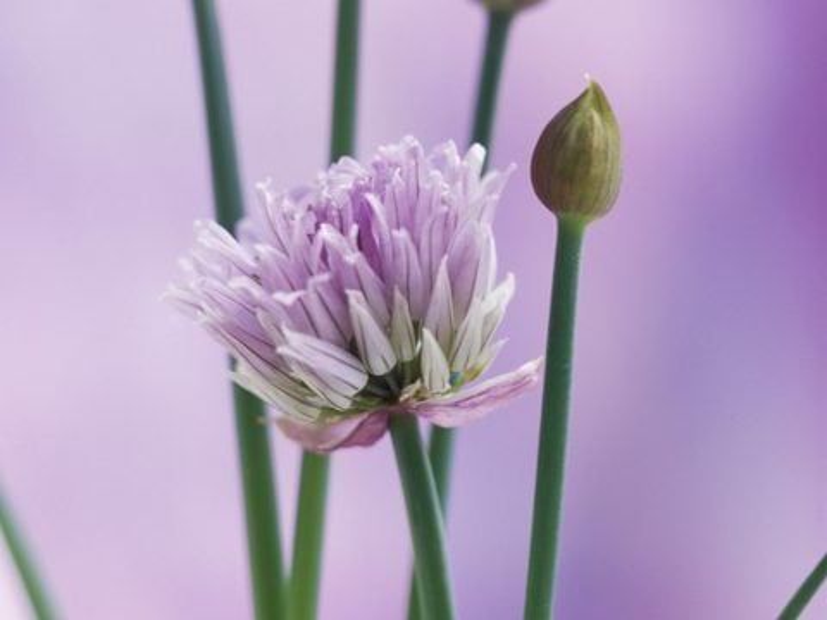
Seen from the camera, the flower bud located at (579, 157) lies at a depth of 19 centimeters.
